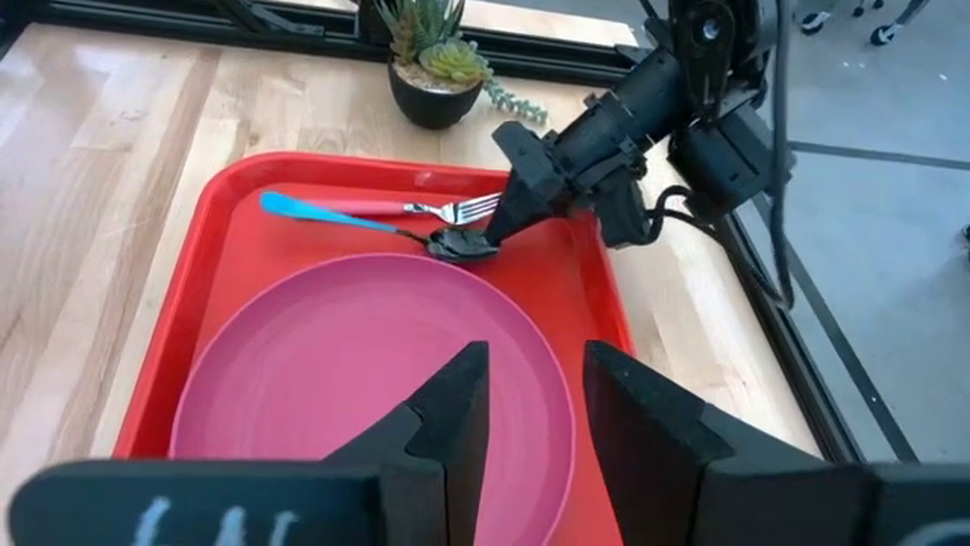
[INFO] offset to the potted plant, gripper frame: left by 2in, then up by 3in, then forward by 17in
[INFO] left or right the fork at 459,213: left
